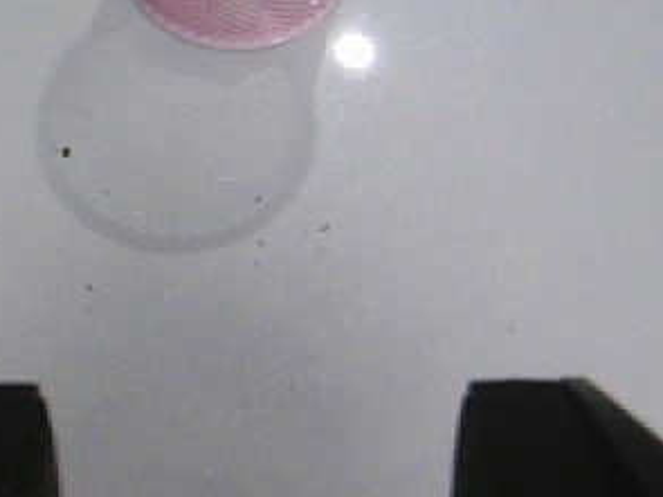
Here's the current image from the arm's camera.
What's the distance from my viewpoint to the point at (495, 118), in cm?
37.9
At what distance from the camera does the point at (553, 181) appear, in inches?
14.7
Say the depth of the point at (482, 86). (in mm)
383
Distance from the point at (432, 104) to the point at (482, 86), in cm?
1.9
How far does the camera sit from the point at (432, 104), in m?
0.378
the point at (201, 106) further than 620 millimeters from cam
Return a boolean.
false
